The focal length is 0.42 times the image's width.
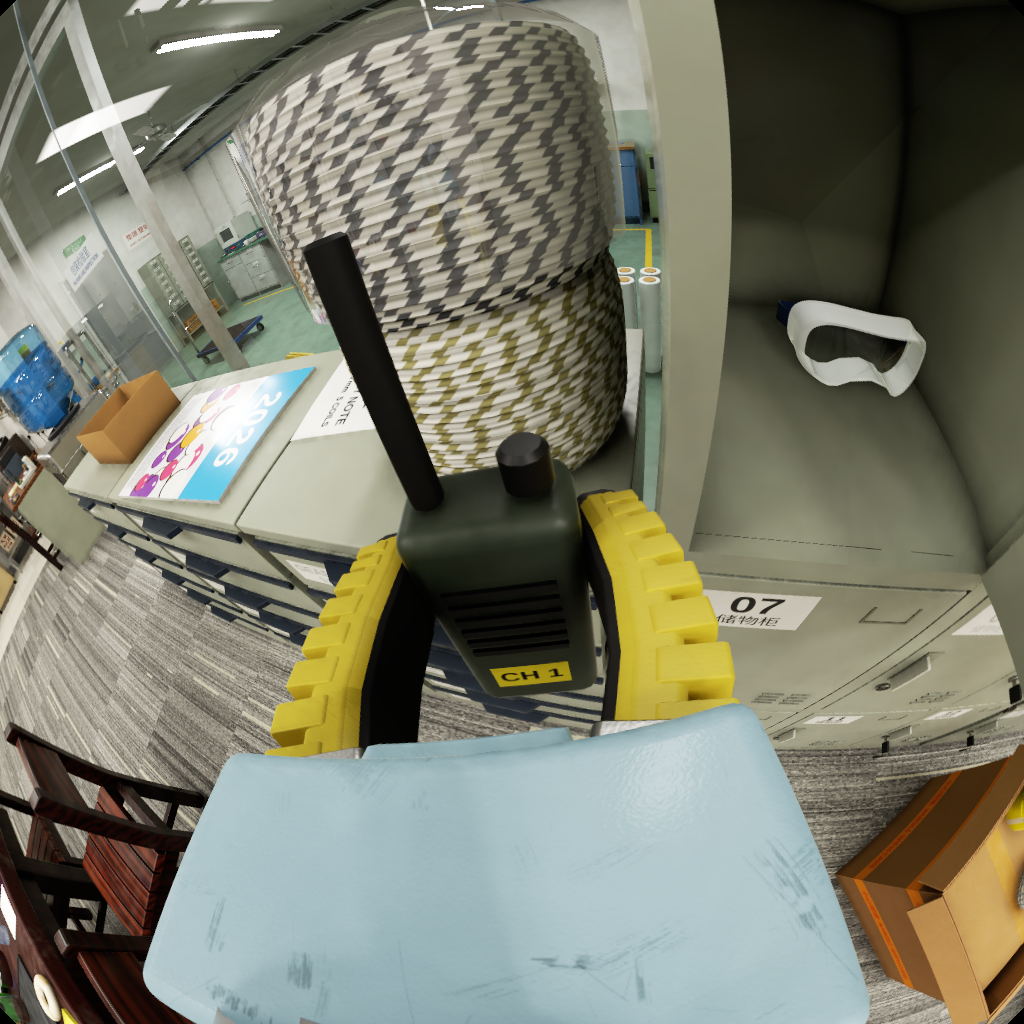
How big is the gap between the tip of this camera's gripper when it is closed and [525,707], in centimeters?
74.8

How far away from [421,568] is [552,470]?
4.4cm

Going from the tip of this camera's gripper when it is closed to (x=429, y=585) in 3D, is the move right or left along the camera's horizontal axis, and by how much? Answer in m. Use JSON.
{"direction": "left", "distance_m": 0.021}

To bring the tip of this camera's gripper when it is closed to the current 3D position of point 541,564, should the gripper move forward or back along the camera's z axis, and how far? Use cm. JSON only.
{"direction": "back", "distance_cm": 2.5}

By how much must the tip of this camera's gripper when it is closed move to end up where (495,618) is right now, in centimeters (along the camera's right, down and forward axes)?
(-0.2, 1.8, -1.0)

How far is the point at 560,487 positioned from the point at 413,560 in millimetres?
44

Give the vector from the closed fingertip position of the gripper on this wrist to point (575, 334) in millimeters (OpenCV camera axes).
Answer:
(48, -141, 146)

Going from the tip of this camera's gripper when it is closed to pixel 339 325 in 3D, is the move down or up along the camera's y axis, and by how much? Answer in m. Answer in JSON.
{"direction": "up", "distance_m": 0.054}

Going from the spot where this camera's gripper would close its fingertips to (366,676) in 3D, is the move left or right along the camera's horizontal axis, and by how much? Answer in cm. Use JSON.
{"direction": "left", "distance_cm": 2.8}

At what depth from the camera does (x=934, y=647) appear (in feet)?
0.909

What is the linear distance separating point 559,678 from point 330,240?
0.164 m

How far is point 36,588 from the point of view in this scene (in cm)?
214.0

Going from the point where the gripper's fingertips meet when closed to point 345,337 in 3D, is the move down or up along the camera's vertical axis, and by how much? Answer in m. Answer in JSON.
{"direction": "up", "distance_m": 0.052}

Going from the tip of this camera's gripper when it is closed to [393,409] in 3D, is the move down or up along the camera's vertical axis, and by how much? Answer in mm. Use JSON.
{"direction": "up", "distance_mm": 39}

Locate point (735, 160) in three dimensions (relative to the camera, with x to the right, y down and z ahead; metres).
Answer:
(0.239, -0.375, 0.305)

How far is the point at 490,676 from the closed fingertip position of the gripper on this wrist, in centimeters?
5.6

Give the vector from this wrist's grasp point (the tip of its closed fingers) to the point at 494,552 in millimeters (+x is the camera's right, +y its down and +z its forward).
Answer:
(-1, -4, -29)

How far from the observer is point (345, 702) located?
0.074 m

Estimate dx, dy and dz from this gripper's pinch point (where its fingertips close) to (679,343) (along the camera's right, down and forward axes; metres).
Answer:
(0.070, -0.082, 0.013)

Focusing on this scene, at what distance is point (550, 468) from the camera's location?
109mm
